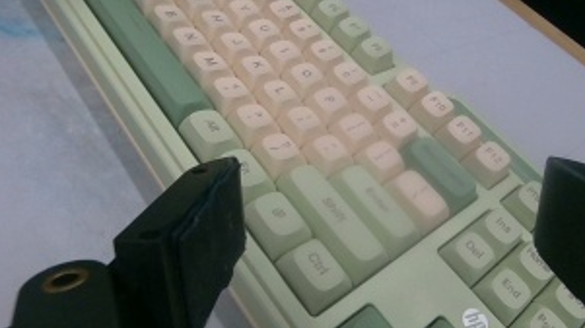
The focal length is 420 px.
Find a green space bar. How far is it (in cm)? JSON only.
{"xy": [173, 88], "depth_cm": 17.5}
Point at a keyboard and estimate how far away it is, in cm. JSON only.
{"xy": [407, 303], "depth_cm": 15.1}
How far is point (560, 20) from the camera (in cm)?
168.5
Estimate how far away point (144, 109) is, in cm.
17.2
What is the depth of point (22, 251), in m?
0.143
